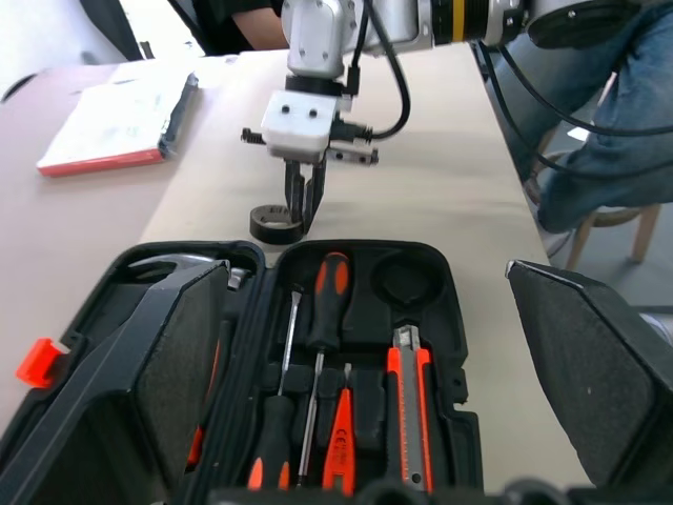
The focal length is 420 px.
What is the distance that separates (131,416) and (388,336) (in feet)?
0.762

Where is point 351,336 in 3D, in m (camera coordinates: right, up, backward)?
(0.010, -0.055, -0.283)

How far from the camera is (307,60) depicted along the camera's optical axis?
28.7 cm

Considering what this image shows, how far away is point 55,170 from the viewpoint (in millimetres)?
447

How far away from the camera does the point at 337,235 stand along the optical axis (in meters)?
0.361

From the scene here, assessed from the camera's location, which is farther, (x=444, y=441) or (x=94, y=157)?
(x=94, y=157)

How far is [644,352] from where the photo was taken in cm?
6.2

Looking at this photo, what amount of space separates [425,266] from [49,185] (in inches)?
15.89

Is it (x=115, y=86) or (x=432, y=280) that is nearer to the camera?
(x=432, y=280)

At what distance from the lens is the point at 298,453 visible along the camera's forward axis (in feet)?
0.792

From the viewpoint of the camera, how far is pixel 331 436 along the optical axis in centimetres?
24.2

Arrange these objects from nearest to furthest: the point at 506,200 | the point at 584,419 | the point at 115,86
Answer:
the point at 584,419, the point at 506,200, the point at 115,86

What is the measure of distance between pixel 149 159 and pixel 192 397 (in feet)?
1.377

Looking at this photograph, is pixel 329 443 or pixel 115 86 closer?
pixel 329 443

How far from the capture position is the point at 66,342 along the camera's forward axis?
28.9 cm

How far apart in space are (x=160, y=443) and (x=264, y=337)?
0.222 meters

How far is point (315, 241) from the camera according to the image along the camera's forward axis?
13.02 inches

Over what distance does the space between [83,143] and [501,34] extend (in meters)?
0.434

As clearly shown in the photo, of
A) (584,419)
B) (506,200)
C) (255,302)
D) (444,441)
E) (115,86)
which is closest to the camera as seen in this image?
(584,419)

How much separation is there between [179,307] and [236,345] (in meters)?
0.216

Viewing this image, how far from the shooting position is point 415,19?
0.956ft

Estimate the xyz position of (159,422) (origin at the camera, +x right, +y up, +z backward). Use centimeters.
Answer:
(-2.8, -2.7, -6.6)

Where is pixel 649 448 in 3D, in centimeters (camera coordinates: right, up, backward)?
(4.6, -2.9, -6.1)
